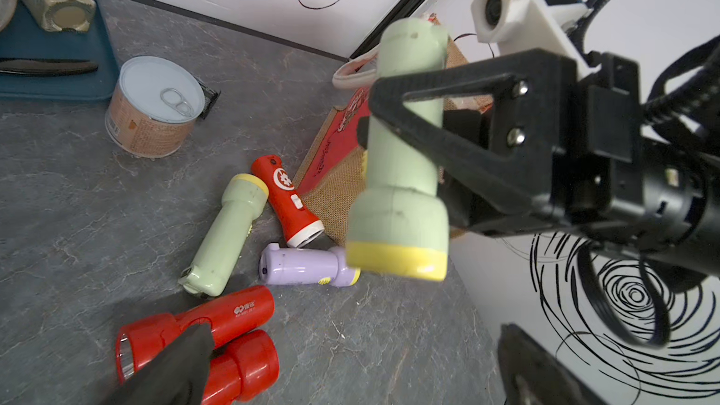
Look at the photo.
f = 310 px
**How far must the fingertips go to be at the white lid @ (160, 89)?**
306 millimeters.

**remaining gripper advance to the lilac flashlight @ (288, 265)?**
188 millimeters.

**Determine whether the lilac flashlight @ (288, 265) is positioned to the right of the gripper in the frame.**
No.

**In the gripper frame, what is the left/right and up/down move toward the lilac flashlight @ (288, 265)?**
Left: 71 millimeters / down: 161 millimeters.

